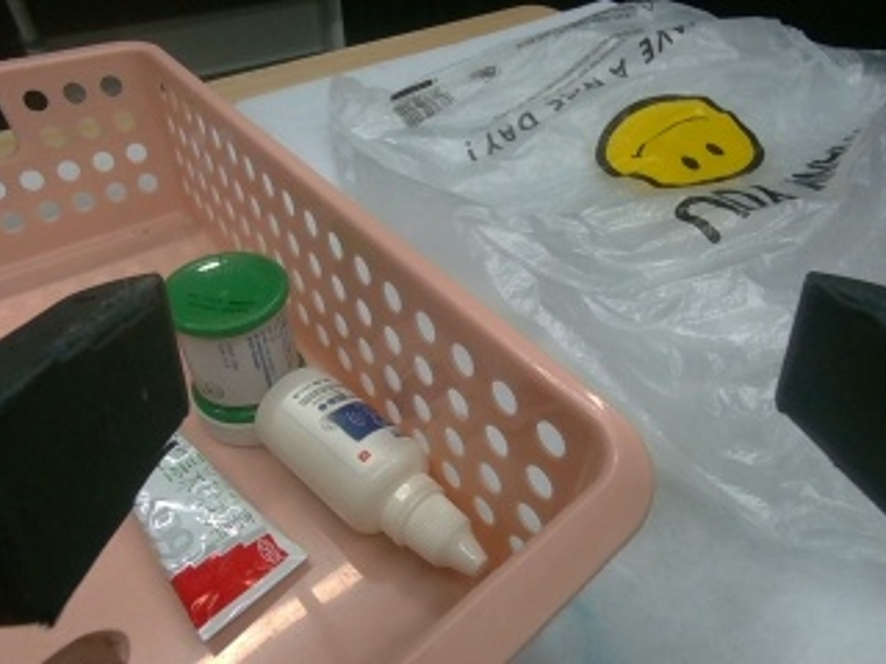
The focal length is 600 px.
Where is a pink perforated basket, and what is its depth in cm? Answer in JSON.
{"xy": [142, 183], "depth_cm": 29.2}
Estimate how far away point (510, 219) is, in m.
0.307
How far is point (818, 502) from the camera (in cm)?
19.7
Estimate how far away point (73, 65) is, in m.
0.252
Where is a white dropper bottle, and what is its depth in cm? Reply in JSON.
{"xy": [330, 438], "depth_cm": 17.5}
